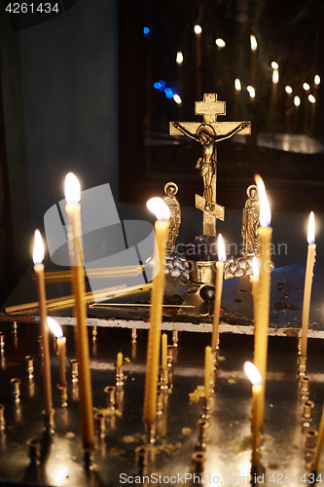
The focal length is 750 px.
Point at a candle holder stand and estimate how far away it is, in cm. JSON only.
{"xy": [201, 433], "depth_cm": 63.5}
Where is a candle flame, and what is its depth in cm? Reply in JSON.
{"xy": [263, 203], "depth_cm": 55.3}
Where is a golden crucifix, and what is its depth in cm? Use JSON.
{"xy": [209, 152], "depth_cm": 92.1}
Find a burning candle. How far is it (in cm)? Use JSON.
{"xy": [79, 309], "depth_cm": 53.2}
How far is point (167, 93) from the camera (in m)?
1.021
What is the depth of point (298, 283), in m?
0.880
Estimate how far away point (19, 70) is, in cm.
104.3
